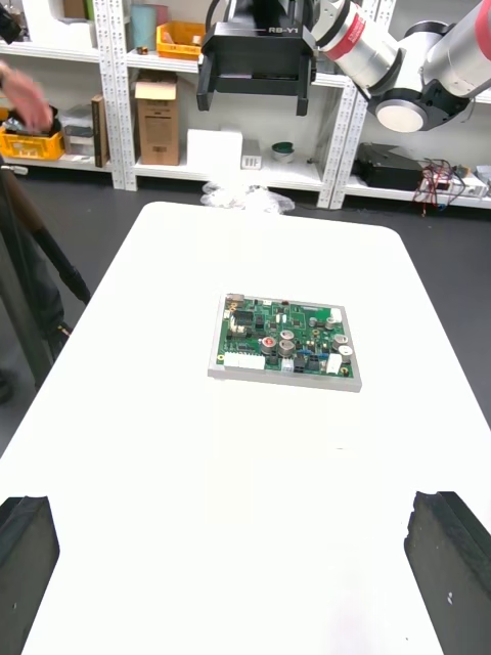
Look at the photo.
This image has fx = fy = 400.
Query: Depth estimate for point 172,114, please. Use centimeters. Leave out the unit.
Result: 249.1
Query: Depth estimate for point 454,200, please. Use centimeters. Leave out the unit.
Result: 283.1
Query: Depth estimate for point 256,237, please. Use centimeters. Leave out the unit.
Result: 109.6
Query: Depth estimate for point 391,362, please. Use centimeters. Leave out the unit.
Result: 76.9
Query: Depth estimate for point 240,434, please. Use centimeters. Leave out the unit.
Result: 61.7
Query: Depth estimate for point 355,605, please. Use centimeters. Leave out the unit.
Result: 45.8
